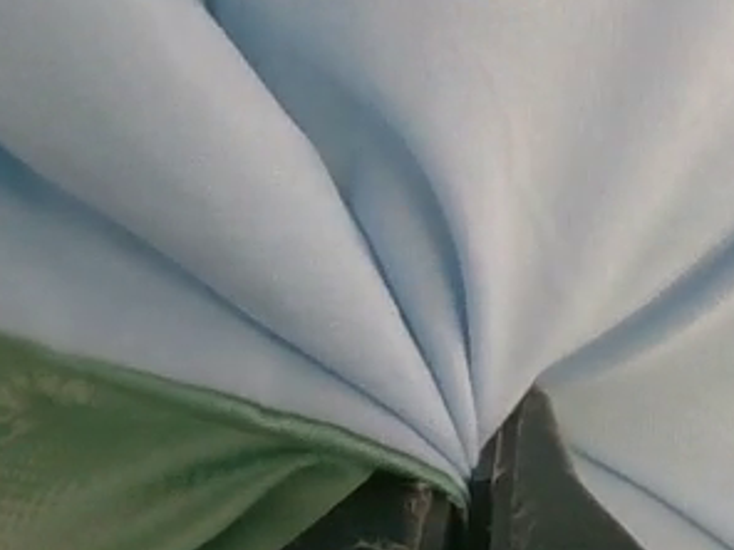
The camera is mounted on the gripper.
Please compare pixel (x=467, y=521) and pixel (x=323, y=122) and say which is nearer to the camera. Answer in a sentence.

The closer one is pixel (x=467, y=521).

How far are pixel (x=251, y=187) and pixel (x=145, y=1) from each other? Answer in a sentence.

I'd say 2.1 centimetres.

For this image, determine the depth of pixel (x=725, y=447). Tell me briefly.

15.1 centimetres, roughly.

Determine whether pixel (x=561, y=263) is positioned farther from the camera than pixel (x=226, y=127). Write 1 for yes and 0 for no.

1

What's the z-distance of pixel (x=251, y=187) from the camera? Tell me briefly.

Close to 11.3 centimetres.

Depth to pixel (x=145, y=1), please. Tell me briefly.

Maybe 11.2 centimetres.

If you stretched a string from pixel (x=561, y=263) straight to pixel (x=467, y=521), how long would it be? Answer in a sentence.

I'd say 4.6 centimetres.

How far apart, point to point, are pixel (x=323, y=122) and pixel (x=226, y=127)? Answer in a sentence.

That's roughly 2.0 centimetres.

